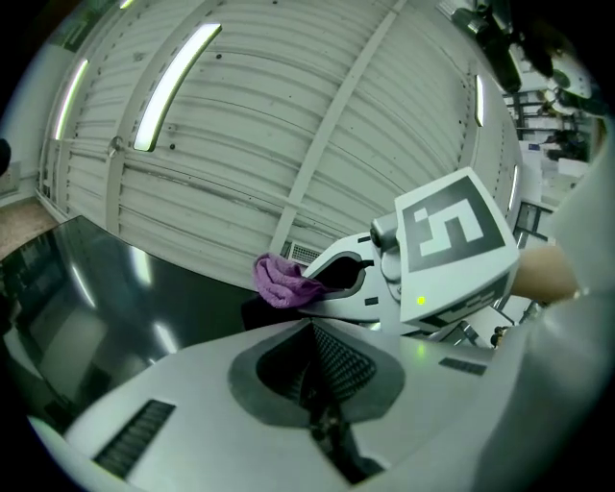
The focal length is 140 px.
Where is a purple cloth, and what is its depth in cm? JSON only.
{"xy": [281, 282], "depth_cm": 12.9}
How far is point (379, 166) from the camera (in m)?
1.24
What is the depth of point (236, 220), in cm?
125.2
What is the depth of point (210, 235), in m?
1.26
